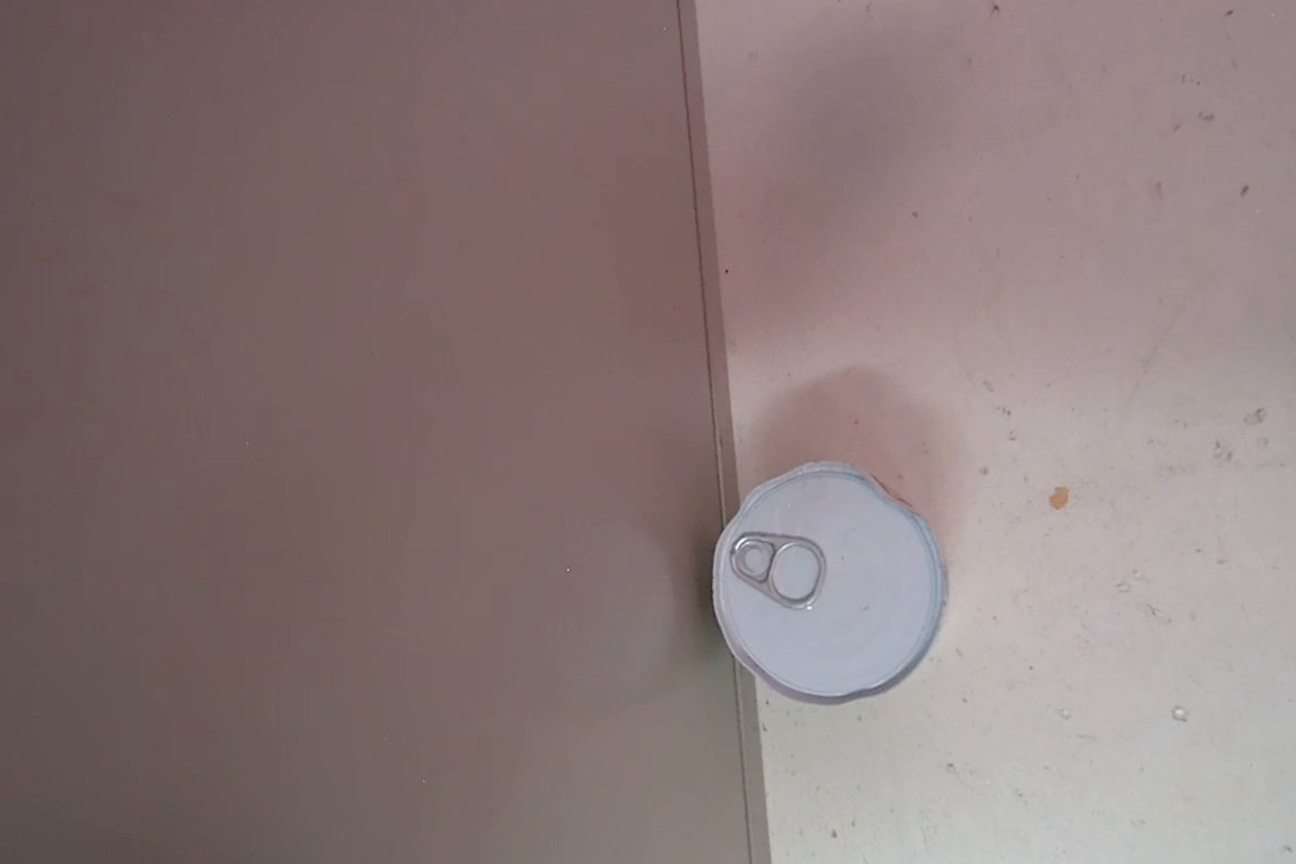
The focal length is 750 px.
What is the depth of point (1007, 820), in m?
0.269
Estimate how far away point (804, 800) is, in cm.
29.8
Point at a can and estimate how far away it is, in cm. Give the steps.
Location: (831, 565)
Edges: (737, 514), (919, 662)
Apparent span = √((919 - 737)² + (662 - 514)²) = 235 px
Physical span ≈ 7.3 cm
Distance from the camera = focal length · physical span / apparent span = 750 · 7.3 / 235 = 23.3 cm
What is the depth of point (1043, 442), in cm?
27.7
